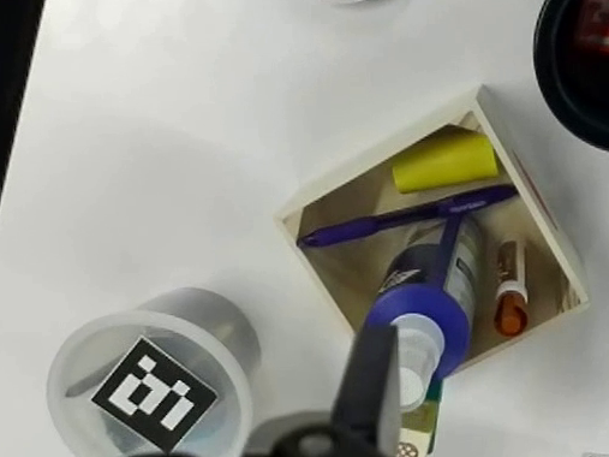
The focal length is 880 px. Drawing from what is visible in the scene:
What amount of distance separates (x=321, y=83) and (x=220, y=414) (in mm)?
203

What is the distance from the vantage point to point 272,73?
537mm

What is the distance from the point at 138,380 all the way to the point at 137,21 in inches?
8.30

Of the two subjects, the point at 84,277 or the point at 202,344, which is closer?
the point at 202,344

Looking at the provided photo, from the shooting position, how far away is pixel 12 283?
623 mm

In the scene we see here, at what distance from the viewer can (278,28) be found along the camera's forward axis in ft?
1.730

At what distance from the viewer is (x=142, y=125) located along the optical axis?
56.7 centimetres

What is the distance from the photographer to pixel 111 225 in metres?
0.593

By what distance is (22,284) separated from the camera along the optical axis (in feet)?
2.038

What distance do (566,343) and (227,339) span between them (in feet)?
0.688

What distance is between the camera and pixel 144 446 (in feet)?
1.820

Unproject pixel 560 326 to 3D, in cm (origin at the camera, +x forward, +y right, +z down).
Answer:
(53.9, 16.1, 6.2)

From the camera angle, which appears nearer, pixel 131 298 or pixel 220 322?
pixel 220 322

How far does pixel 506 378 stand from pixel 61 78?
33.2 cm

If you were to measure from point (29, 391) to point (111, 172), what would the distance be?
0.564 ft

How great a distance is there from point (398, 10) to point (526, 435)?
28.6 centimetres

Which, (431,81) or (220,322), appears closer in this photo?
(431,81)

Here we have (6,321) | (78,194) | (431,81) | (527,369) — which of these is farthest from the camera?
(6,321)

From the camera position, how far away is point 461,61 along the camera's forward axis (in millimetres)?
505

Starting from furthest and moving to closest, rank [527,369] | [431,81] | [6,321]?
1. [6,321]
2. [527,369]
3. [431,81]

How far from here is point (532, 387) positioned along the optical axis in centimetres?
55.6

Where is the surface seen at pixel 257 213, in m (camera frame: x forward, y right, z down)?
(0.566, -0.027, -0.009)

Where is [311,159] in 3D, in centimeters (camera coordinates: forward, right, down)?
(54.6, 0.6, -4.2)
